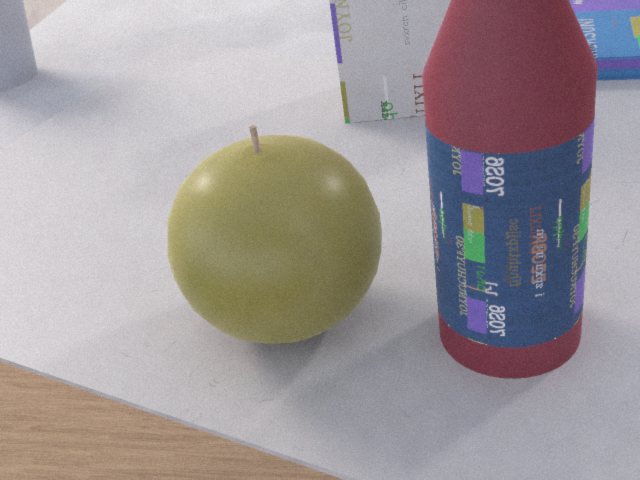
Of pixel (x=310, y=319) and pixel (x=375, y=178), nearest the camera position is pixel (x=310, y=319).
The camera is separated from pixel (x=168, y=178) by 45 centimeters.
The estimated depth of pixel (x=230, y=185) from the camera is 28 centimeters.
